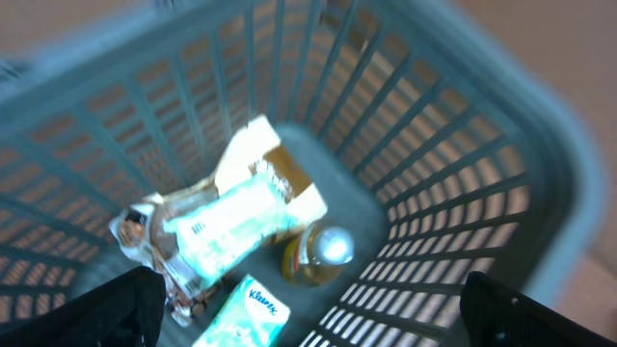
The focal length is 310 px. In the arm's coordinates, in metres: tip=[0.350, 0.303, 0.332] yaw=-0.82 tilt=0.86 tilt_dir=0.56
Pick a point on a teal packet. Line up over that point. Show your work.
Teal packet: at (252, 318)
Where the gripper would land: (259, 294)
Error right in the image: about -0.005 m
Error up in the image: about -0.020 m
Image right, in the arm's axes = (cos(yaw), sin(yaw)) = (cos(-0.82), sin(-0.82)) = (0.682, -0.731)
Image up, in the arm's axes = (-sin(yaw), cos(yaw)) = (0.731, 0.682)
Move = error right * image right + error up * image up = -0.005 * (0.682, -0.731) + (-0.020) * (0.731, 0.682) = (-0.018, -0.010) m
Goal = tip + move = (0.350, 0.303) + (-0.018, -0.010) = (0.332, 0.293) m
Length of the move = sqrt((-0.018)^2 + (-0.010)^2) = 0.021 m
Lined up already (within 0.02 m)? 0.021 >= 0.02, so no
